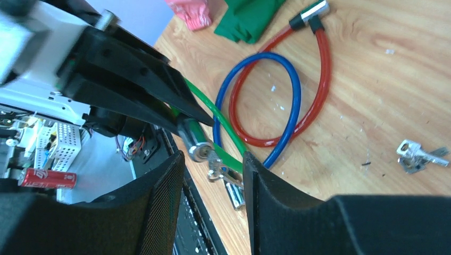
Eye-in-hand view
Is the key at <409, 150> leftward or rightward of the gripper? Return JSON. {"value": "right"}
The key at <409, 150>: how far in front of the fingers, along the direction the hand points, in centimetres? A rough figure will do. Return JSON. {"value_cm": 5}
